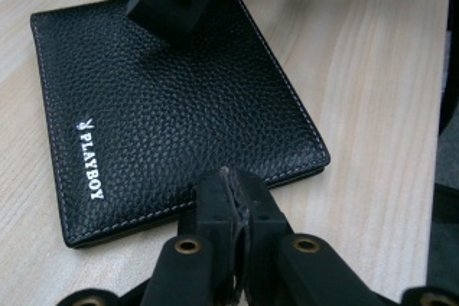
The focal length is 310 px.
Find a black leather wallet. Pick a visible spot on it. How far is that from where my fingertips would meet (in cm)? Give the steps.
Where the fingertips would meet: at (228, 194), depth: about 11.4 cm
Black leather wallet: at (165, 111), depth: about 12.1 cm
Forward = object depth - fingertip depth = 12.1 - 11.4 = 0.7 cm
Right of the fingertips: about -2.4 cm
Down from the fingertips: about -3.1 cm
Straight-line distance = sqrt(forward^2 + right^2 + down^2) = sqrt(0.7^2 + (-2.4)^2 + (-3.1)^2) = 4.0 cm
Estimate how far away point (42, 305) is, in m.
0.10
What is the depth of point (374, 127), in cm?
13.7
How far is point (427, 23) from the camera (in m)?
0.17
